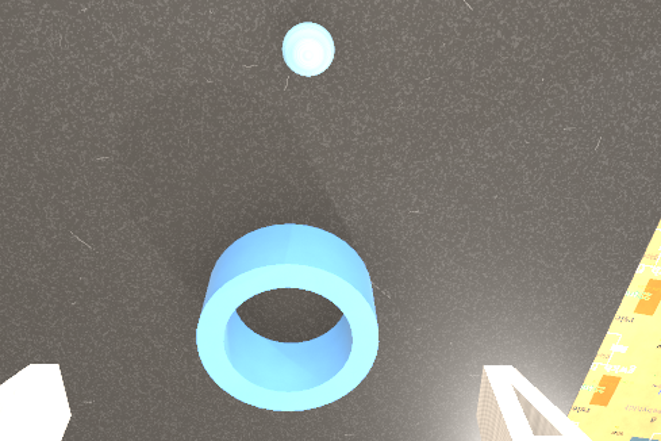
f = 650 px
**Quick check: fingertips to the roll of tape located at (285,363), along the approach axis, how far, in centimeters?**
24.6 cm

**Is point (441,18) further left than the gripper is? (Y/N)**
N

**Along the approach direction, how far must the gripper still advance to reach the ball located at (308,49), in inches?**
9.7 in

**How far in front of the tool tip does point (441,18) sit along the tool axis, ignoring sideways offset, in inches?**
10.9 in

